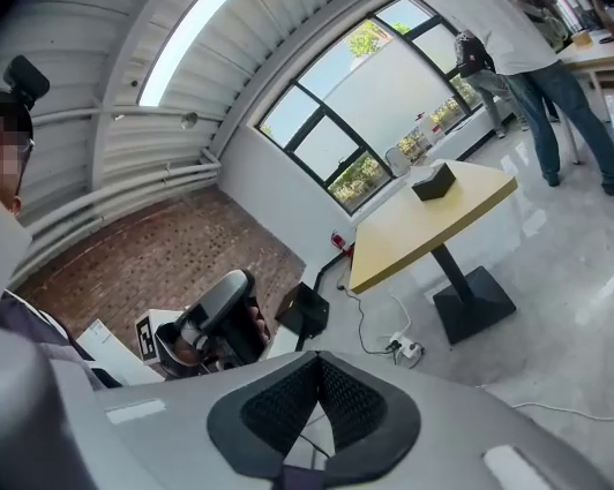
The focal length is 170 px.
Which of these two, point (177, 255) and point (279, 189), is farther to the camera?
point (279, 189)

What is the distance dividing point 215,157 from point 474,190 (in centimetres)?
311.8

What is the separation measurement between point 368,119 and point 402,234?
8.294ft

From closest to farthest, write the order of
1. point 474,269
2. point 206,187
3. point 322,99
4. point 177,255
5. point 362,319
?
point 474,269 → point 362,319 → point 177,255 → point 322,99 → point 206,187

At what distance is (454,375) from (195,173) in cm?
327.7

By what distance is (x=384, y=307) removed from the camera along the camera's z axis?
4.338 ft

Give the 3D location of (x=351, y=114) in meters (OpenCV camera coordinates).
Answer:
(0.622, -1.943, 2.231)

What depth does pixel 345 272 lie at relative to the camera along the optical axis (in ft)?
7.953

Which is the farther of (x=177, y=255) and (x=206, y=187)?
(x=206, y=187)

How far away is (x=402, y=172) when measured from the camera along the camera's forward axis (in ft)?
7.286

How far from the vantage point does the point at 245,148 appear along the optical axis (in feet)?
8.156

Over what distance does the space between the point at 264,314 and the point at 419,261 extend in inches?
67.51

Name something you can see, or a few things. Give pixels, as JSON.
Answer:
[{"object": "brick wall", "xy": [144, 269]}]

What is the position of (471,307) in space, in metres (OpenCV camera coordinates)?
(0.901, 0.326, 0.686)

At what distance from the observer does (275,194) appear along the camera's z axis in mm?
2734

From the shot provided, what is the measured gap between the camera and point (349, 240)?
9.183 ft

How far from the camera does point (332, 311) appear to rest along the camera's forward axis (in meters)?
1.924

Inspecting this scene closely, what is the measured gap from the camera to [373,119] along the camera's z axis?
2.179m
